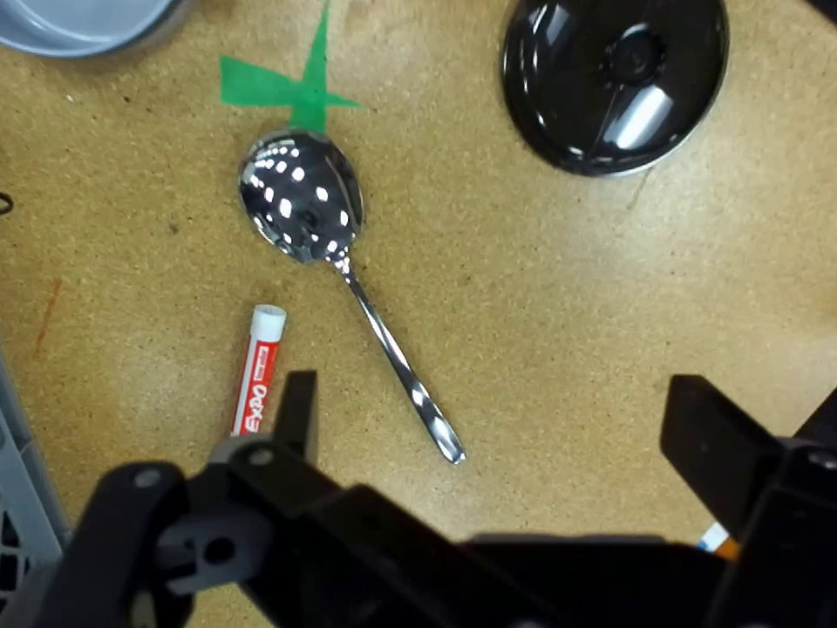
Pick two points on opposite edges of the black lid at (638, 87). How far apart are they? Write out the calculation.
Real span ~ 11.4 cm
Edges: (504, 87), (718, 87)
Span in the image = 718 - 504 = 214 px
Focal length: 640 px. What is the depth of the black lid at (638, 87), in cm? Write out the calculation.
Depth = focal length * real span / span in the image = 640 * 11.4 / 214 = 34.1 cm
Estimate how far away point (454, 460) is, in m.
0.416
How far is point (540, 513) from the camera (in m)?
0.441
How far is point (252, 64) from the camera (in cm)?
33.5
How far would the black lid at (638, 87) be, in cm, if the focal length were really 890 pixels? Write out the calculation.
Depth = focal length * real span / span in the image = 890 * 11.4 / 214 = 47.4 cm
